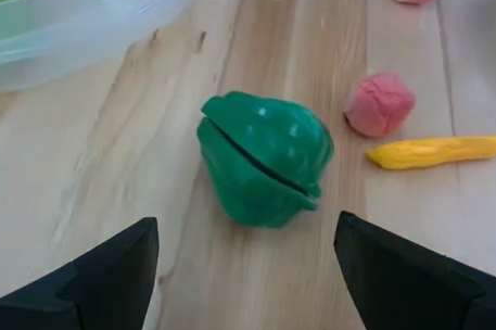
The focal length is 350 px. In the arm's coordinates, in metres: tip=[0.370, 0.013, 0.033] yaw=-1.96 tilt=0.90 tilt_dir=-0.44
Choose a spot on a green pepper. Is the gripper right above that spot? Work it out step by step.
Green pepper: at (265, 157)
Going straight down, the gripper lands at: (231, 265)
Gap right in the image: about 0.007 m
Gap up in the image: about 0.025 m
Image right, in the arm's axes = (cos(yaw), sin(yaw)) = (cos(-1.96), sin(-1.96)) = (-0.379, -0.925)
Image up, in the arm's axes = (-sin(yaw), cos(yaw)) = (0.925, -0.379)
Move = gap right * image right + gap up * image up = 0.007 * (-0.379, -0.925) + 0.025 * (0.925, -0.379) = (0.020, -0.016) m
Target = tip + move = (0.370, 0.013) + (0.020, -0.016) = (0.390, -0.003) m
Distance to move = sqrt(0.020^2 + (-0.016)^2) = 0.026 m
Lined up (within 0.02 m)? 0.026 >= 0.02, so no
